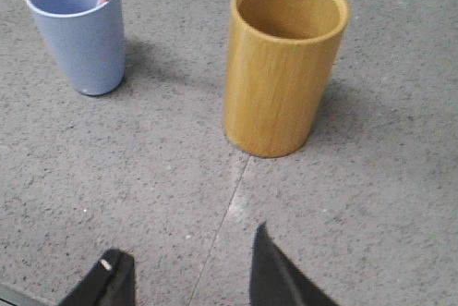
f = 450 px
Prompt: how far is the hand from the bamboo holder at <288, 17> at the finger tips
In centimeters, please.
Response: 29.4 centimeters

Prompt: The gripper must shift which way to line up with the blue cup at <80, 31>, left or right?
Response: Left

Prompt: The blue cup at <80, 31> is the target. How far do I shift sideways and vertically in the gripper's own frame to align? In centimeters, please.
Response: 8.8 centimeters left, 3.4 centimeters up

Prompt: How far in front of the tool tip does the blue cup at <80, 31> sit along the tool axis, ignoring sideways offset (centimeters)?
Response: 28.5 centimeters

